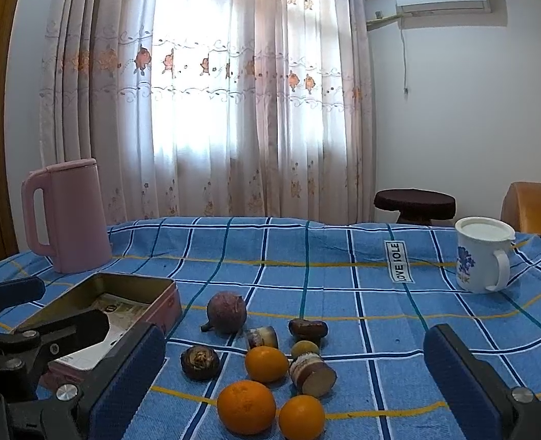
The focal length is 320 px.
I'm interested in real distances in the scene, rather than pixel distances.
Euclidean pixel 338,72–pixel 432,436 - 2.35 m
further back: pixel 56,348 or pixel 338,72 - pixel 338,72
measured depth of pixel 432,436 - 0.17 m
